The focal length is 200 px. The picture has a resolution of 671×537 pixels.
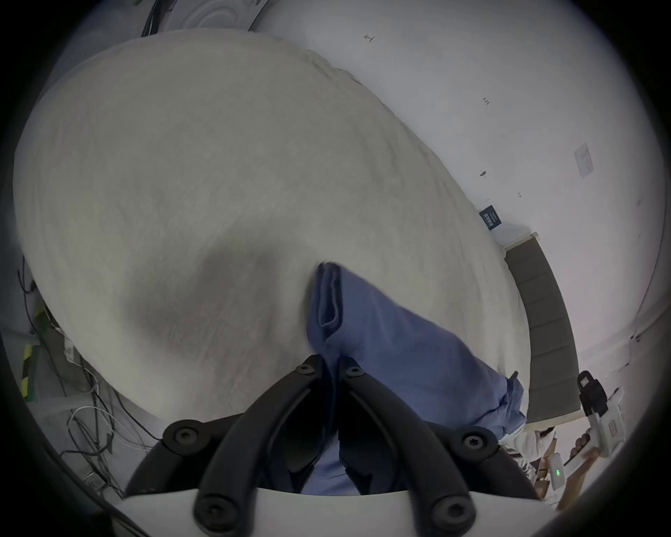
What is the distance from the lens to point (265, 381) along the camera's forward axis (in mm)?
101

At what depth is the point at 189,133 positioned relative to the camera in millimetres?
115

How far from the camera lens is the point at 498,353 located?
374mm

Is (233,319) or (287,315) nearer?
(233,319)

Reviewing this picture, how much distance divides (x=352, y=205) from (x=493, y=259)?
0.85 m

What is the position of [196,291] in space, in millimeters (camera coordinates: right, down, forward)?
(-79, 13, 95)

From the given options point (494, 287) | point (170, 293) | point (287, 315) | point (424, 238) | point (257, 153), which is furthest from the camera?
point (494, 287)

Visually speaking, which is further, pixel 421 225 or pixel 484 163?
pixel 484 163

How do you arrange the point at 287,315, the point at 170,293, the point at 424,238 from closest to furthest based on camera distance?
the point at 170,293 < the point at 287,315 < the point at 424,238

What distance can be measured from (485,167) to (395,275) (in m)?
1.18

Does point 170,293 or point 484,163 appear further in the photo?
point 484,163

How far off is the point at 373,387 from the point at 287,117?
282 millimetres

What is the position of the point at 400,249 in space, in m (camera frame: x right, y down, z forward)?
(0.076, -0.024, 0.225)

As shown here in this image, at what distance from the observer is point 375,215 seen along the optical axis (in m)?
0.22

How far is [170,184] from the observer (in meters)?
0.10

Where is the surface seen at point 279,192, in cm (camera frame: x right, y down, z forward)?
(-4.6, -6.4, 15.1)

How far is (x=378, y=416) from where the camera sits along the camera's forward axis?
0.06 meters

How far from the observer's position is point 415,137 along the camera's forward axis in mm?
740

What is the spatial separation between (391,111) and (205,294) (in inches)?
42.25

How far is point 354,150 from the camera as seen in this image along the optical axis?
0.26 m

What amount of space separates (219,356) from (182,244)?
0.07m

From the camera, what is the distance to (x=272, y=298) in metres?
0.12

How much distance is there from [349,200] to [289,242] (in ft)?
0.30
